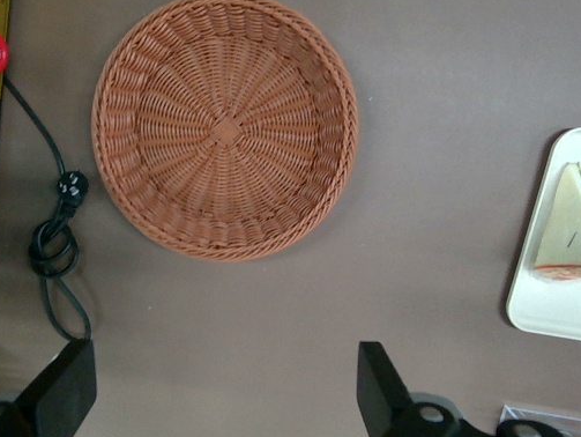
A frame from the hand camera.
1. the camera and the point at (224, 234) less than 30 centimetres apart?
No
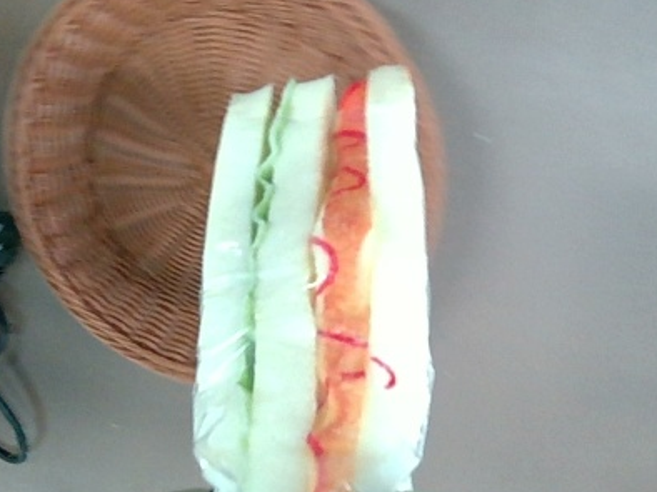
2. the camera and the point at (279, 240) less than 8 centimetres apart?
No
